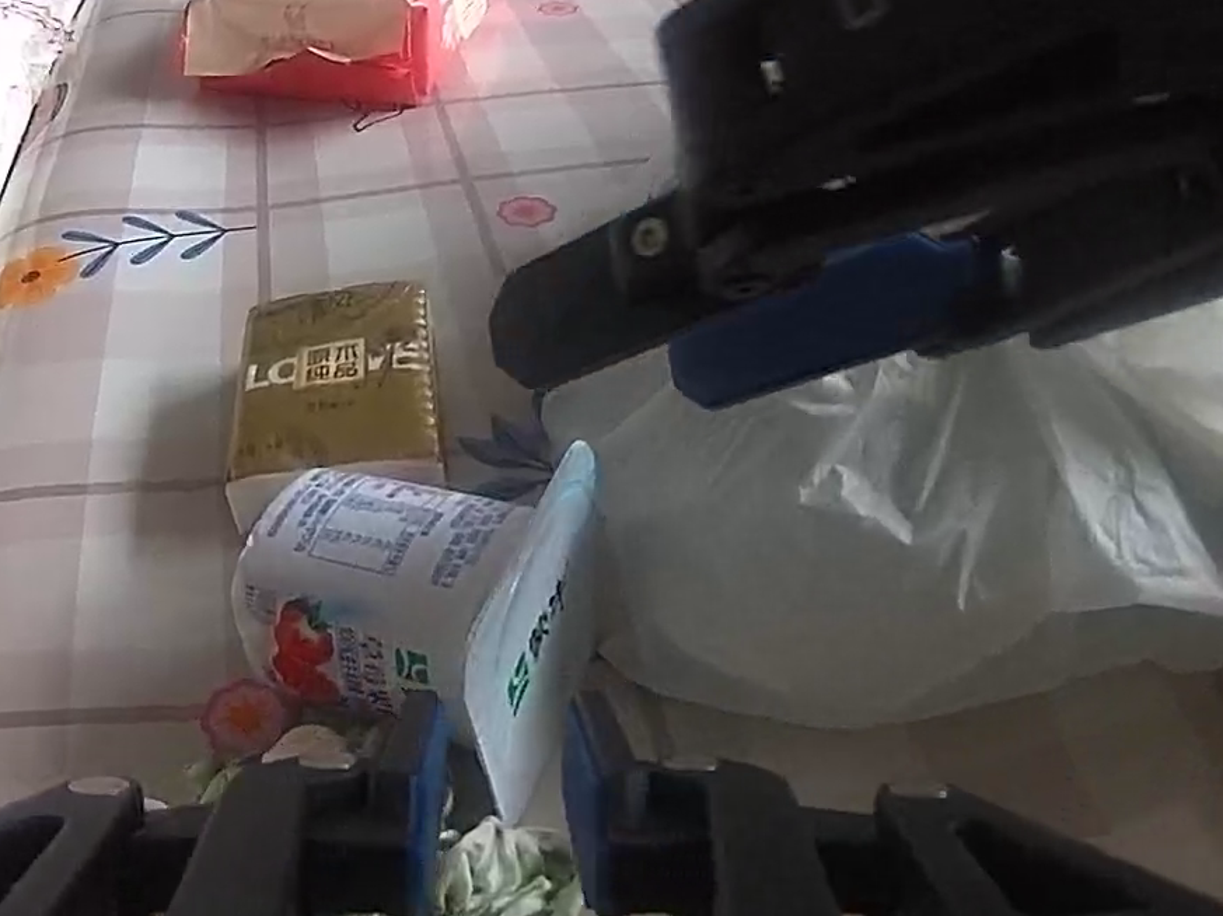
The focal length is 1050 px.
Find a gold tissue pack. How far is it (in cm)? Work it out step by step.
Pixel: (339, 399)
Endpoints: (230, 417), (437, 392)
Apparent size = √((437 - 230)² + (417 - 392)²) = 209 px
True size ≈ 5.4 cm
Distance from the camera = focal length × true size / apparent size = 1050 × 5.4 / 209 = 27.1 cm
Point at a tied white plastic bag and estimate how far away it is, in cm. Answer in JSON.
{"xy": [984, 525], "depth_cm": 18.6}
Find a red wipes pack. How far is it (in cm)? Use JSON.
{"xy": [353, 7], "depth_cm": 41.3}
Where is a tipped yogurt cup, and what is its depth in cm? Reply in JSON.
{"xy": [381, 595], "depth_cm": 19.3}
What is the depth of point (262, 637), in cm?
20.9
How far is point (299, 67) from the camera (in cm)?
42.2
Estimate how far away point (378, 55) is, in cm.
41.6
